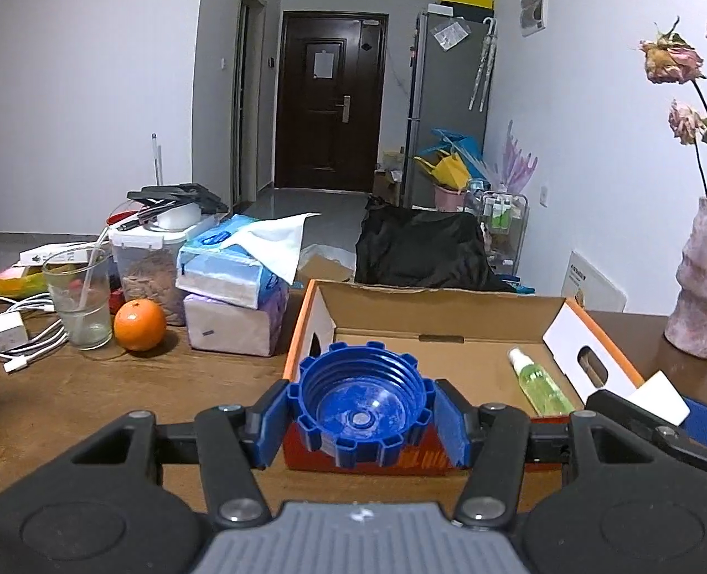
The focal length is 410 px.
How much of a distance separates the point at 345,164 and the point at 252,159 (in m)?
1.225

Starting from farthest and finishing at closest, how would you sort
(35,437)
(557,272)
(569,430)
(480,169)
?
(480,169) > (557,272) > (35,437) > (569,430)

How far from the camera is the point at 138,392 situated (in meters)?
0.376

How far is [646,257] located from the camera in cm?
98.6

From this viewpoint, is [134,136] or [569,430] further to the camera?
[134,136]

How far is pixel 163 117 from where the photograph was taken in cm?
234.1

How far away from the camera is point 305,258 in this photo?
228.7cm

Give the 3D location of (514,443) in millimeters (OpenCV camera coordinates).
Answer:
(36, 35, 84)

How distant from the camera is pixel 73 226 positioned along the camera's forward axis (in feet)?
8.635

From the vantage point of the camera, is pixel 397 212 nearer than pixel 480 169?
Yes

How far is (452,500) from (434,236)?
1.333m

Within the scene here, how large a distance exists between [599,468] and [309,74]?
4.800 m

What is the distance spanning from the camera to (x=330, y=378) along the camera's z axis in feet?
0.515

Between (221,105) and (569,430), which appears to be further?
(221,105)

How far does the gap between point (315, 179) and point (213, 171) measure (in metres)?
1.899

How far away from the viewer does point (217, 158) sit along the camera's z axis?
2963 millimetres

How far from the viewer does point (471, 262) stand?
1.518 m

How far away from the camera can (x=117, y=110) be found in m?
2.299

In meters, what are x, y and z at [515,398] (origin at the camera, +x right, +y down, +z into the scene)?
(0.172, 0.119, 0.407)

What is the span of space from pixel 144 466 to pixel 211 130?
10.219ft

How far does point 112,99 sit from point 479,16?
2.665m

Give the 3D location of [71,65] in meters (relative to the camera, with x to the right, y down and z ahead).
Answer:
(-2.033, -1.585, 2.138)

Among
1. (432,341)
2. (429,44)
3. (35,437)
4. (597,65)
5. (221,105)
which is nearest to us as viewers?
(35,437)
